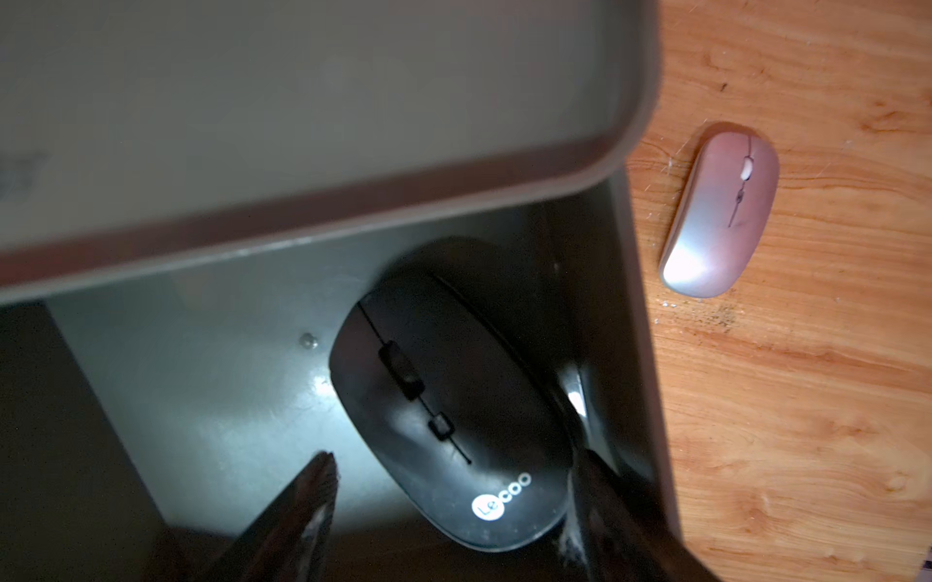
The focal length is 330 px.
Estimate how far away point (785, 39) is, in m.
0.228
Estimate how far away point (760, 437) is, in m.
0.281
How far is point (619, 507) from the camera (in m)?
0.071
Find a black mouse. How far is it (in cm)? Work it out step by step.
Position in the image: (461, 427)
Opposite edges: (359, 301), (548, 530)
Apparent size = sqrt((548 - 359)**2 + (530 - 301)**2) = 297 px
Physical size ~ 8.7 cm
Distance from the camera = focal length * physical size / apparent size = 330 * 8.7 / 297 = 9.7 cm
